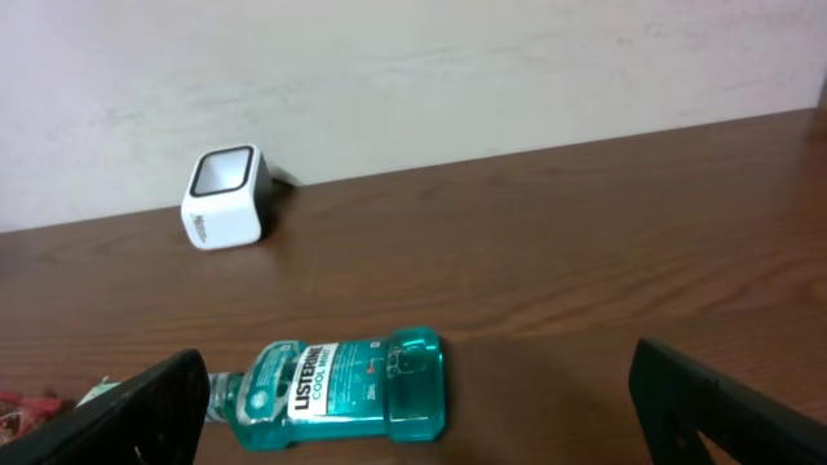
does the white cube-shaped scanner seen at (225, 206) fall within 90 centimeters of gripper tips yes
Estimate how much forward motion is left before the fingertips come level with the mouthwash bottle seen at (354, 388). 0.117 meters
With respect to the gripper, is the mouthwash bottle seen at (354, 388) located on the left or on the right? left
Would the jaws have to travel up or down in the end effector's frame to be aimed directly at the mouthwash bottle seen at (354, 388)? down
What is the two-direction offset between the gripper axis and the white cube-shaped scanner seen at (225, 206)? 0.209 meters left; 0.098 meters down
